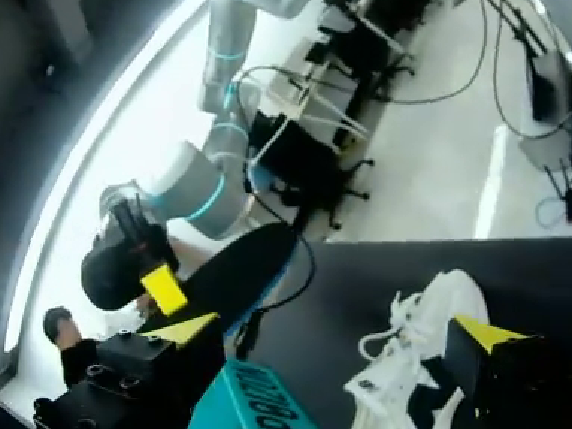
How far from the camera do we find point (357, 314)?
0.577 meters

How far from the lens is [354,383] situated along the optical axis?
297 mm

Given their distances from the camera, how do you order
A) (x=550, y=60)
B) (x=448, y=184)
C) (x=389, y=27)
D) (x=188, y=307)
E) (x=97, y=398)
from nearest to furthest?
(x=97, y=398), (x=188, y=307), (x=550, y=60), (x=448, y=184), (x=389, y=27)

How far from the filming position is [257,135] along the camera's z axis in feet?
7.456

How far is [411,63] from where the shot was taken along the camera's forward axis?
2965 millimetres

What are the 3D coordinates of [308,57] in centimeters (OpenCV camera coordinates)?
(21.1, -179.1, 329.4)

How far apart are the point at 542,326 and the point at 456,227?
1348 millimetres

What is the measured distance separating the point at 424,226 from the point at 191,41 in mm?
3255

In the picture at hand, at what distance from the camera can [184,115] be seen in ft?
10.447

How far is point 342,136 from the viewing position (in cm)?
370.9

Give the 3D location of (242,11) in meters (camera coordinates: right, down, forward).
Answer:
(-0.092, -0.363, 0.483)

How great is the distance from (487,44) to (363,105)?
200.3cm

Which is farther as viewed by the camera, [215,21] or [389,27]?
[389,27]

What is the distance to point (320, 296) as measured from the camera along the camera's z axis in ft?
2.473

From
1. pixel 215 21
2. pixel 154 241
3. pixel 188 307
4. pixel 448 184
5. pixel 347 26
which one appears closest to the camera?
pixel 188 307

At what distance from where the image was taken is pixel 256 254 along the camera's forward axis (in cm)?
24.2

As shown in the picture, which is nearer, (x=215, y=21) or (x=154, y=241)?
(x=154, y=241)

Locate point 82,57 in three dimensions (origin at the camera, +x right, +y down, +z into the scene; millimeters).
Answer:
(-2102, -1488, 2380)

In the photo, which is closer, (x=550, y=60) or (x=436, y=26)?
(x=550, y=60)

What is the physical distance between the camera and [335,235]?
2.704 m

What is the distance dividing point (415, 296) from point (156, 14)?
3.661 metres

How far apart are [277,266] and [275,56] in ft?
12.534

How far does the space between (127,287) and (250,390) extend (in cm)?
40.7
